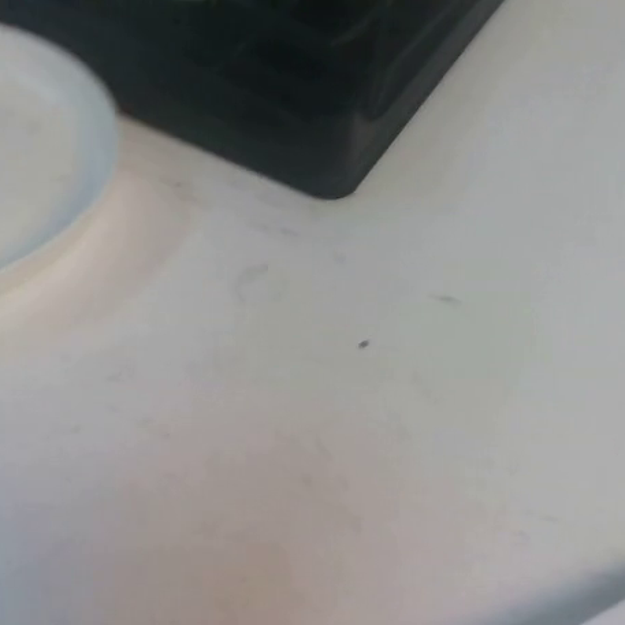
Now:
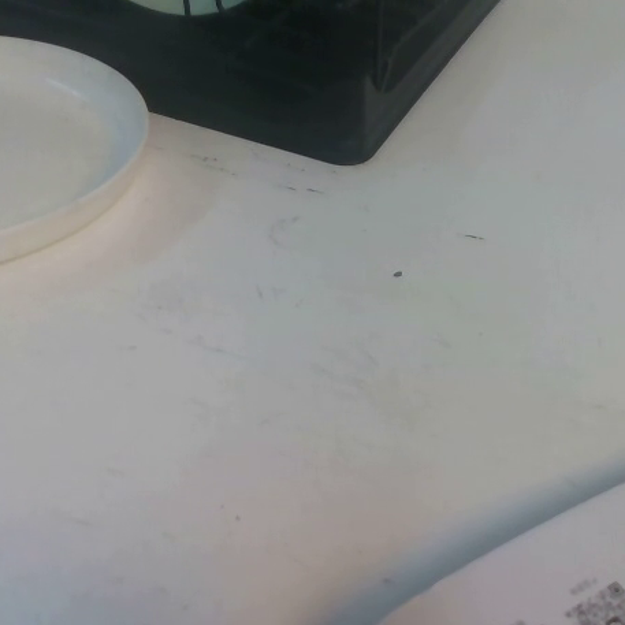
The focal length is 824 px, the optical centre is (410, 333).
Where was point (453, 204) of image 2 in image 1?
[433, 256]
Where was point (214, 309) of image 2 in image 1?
[167, 380]
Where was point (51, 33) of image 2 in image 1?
[21, 24]
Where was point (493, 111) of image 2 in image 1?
[489, 135]
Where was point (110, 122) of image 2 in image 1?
[79, 131]
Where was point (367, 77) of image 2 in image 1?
[352, 116]
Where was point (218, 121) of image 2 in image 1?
[194, 137]
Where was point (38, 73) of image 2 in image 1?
[6, 69]
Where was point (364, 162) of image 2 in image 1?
[345, 196]
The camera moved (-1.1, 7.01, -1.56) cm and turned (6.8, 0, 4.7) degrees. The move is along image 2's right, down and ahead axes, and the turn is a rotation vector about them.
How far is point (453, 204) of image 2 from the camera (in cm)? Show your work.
In image 1: (433, 256)
Lens distortion: small
With the camera's turn undone = (433, 256) rotated by (-6.8, 0, -4.7) degrees = (431, 352)
Parallax in y = 352 - 204 = 148 px
Pixels from centre = 352 - 333 = 19 px
Depth = (focal length × move down - pixels from centre × move ahead) / parallax = (824 × 7.01 - 19 × (-1.56)) / 148 = (5776.24 - (-29.64)) / 148 = 5805.88 / 148 = 39.2 cm
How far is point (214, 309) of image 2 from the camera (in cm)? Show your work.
In image 1: (167, 380)
Lens distortion: small
With the camera's turn undone = (167, 380) rotated by (-6.8, 0, -4.7) degrees = (172, 499)
Parallax in y = 499 - 309 = 190 px
Pixels from centre = 499 - 333 = 166 px
Depth = (focal length × move down - pixels from centre × move ahead) / parallax = (824 × 7.01 - 166 × (-1.56)) / 190 = (5776.24 - (-258.96)) / 190 = 6035.2 / 190 = 31.8 cm
